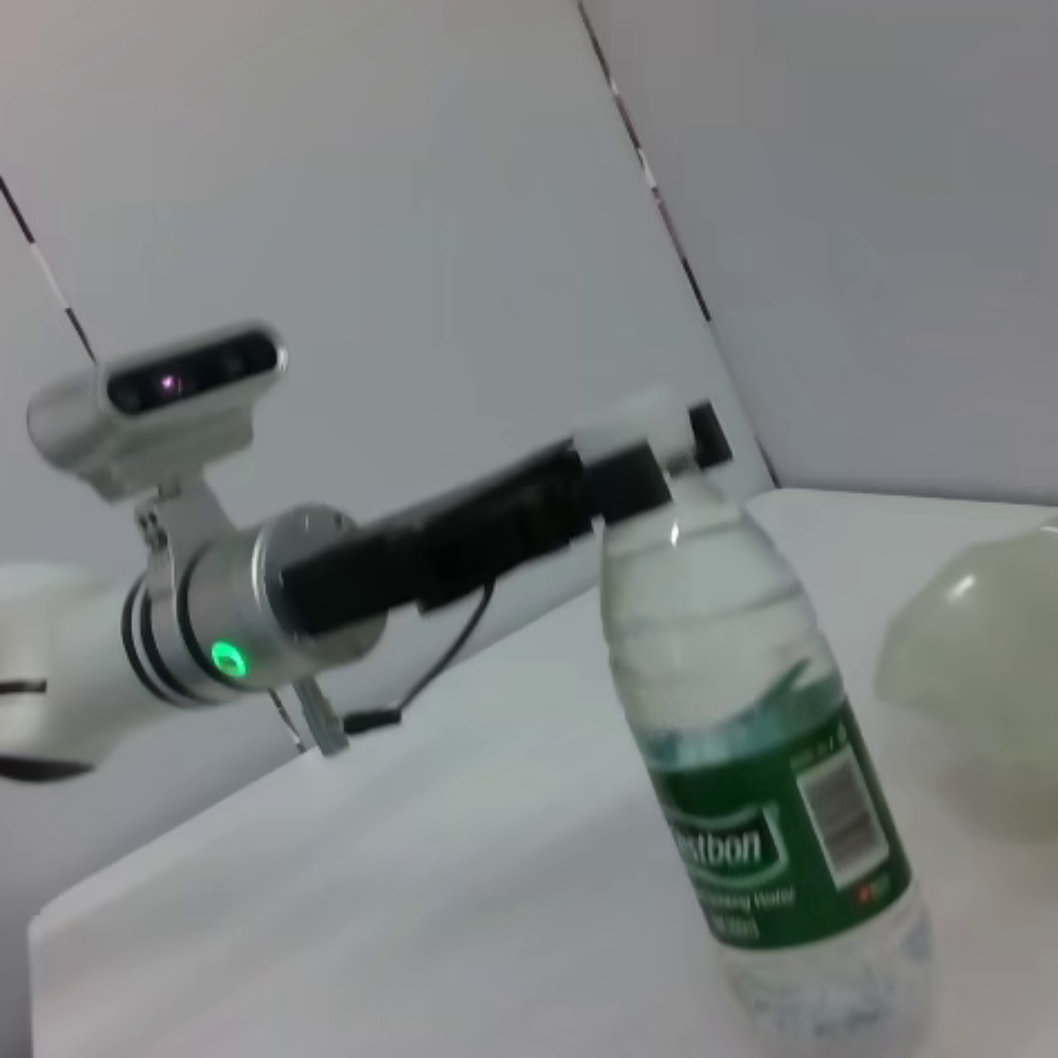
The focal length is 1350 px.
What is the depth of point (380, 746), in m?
0.87
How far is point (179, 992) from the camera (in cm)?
66.6
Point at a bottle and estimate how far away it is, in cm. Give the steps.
Position in the image: (724, 666)
Endpoints: (650, 773), (846, 699)
Span in pixels = √((846 - 650)² + (773 - 699)²) = 210 px
Physical span ≈ 6.0 cm
Depth = focal length × physical span / span in pixels = 1350 × 6.0 / 210 = 38.6 cm
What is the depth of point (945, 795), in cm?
53.3
